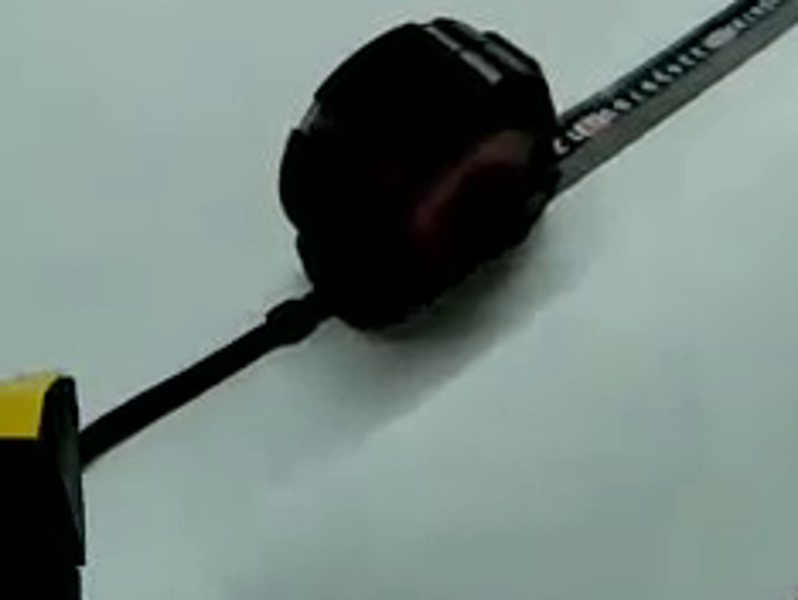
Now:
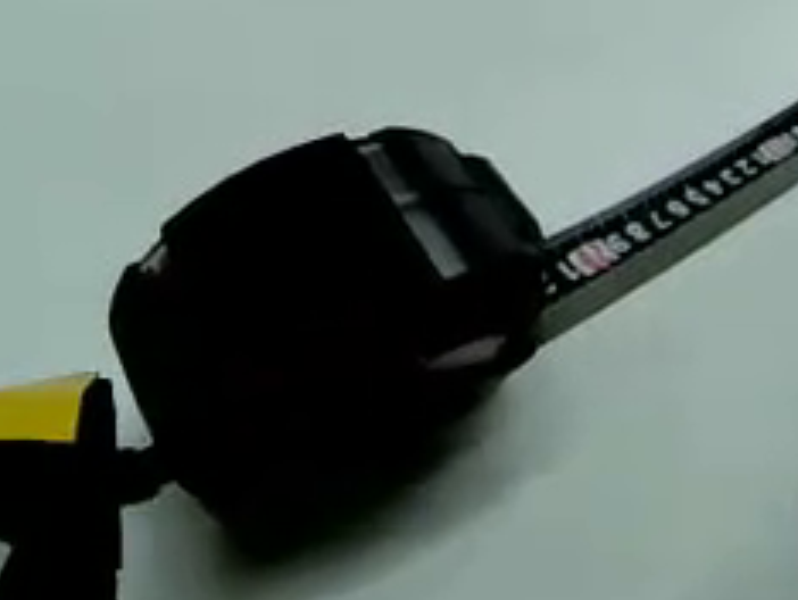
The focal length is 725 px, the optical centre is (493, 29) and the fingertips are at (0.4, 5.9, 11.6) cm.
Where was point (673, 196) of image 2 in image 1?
[645, 78]
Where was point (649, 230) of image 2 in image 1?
[630, 102]
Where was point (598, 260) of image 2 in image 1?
[595, 126]
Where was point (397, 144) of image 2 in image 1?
[443, 25]
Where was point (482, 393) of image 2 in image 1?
[530, 223]
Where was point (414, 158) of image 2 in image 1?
[454, 30]
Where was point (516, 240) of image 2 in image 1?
[525, 67]
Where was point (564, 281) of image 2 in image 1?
[572, 142]
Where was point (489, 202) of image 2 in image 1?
[504, 48]
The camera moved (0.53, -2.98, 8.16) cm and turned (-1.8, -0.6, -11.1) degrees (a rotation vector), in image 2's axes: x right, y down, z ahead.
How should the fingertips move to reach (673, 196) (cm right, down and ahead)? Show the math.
In image 1: (645, 78)
Lens distortion: small
With the camera's turn undone = (645, 78) rotated by (1.8, 0.6, 11.1) degrees = (642, 84)
Shift in y = 84 − 196 = -112 px
Pixels from centre = 84 − 29 = 55 px
Depth = (focal length × move down − pixels from centre × move ahead) / shift = (725 × (-2.98) − 55 × 8.16) / (-112) = (-2160.5 − 448.8) / (-112) = -2609.3 / (-112) = 23.3 cm
Right of the camera ≈ 6.0 cm
Down from the camera ≈ 5.6 cm
Offset = (right, down, depth) − fingertips = (6.0, 5.6, 23.3) − (0.4, 5.9, 11.6) = (5.6, -0.3, 11.7) cm
Between the fingers? no
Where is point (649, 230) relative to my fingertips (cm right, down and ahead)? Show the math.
In image 1: (630, 102)
Lens distortion: small
With the camera's turn undone = (630, 102) rotated by (1.8, 0.6, 11.1) degrees = (623, 105)
Shift in y = 105 − 230 = -125 px
Pixels from centre = 105 − 29 = 76 px
Depth = (focal length × move down − pixels from centre × move ahead) / shift = (725 × (-2.98) − 76 × 8.16) / (-125) = (-2160.5 − 620.16) / (-125) = -2780.66 / (-125) = 22.2 cm
Right of the camera ≈ 5.0 cm
Down from the camera ≈ 6.4 cm
Offset = (right, down, depth) − fingertips = (5.0, 6.4, 22.2) − (0.4, 5.9, 11.6) = (4.6, 0.5, 10.6) cm
Between the fingers? no
